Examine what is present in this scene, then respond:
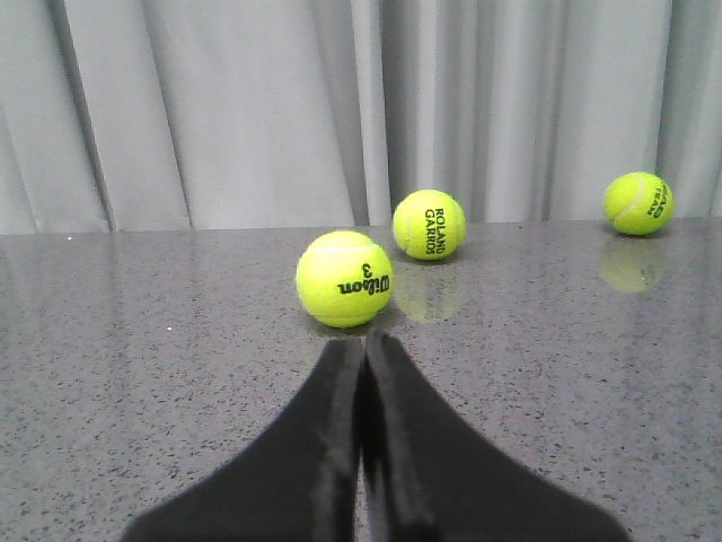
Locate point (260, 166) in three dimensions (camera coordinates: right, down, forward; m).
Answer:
(-0.119, -0.093, 0.649)

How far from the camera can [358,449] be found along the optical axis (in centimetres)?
9.6

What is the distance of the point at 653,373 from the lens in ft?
1.062

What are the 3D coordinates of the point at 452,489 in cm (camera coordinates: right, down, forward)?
(1.1, 2.8, 6.4)

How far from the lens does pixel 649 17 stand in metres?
0.581

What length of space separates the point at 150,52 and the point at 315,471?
626mm

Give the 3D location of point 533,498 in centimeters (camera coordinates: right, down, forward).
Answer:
(1.9, 2.8, 6.2)

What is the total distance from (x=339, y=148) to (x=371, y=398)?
563 millimetres

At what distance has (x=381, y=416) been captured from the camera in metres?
0.089

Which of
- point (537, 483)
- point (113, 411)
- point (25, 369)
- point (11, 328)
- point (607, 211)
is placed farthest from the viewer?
point (607, 211)

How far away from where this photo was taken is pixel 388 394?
9.2cm

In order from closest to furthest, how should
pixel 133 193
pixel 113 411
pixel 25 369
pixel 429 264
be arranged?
pixel 113 411 → pixel 25 369 → pixel 429 264 → pixel 133 193

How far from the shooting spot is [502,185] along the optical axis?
0.652 m

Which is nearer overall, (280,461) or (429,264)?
(280,461)

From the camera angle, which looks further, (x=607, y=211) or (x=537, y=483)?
(x=607, y=211)

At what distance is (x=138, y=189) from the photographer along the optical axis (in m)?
0.654

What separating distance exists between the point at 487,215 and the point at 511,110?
12.7 cm

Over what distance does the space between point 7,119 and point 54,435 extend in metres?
0.474

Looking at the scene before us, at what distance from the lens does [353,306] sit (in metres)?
0.369

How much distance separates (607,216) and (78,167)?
1.951 feet

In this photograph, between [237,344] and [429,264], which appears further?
[429,264]

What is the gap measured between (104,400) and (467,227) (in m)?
0.440

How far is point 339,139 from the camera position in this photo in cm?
64.5
